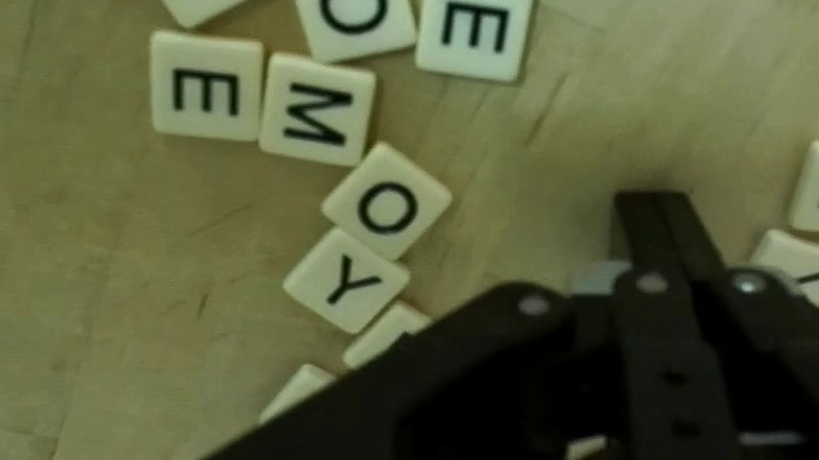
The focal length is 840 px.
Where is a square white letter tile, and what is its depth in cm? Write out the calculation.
Pixel: (343, 279)
Opposite edges: (305, 255), (385, 306)
Size in the image = √((385 - 305)² + (306 - 255)²) = 95 px
Physical size ≈ 1.9 cm
Distance from the camera = focal length · physical size / size in the image = 840 · 1.9 / 95 = 16.8 cm
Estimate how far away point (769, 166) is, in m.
0.170
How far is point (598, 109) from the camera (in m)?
0.161
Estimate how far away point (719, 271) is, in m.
0.133
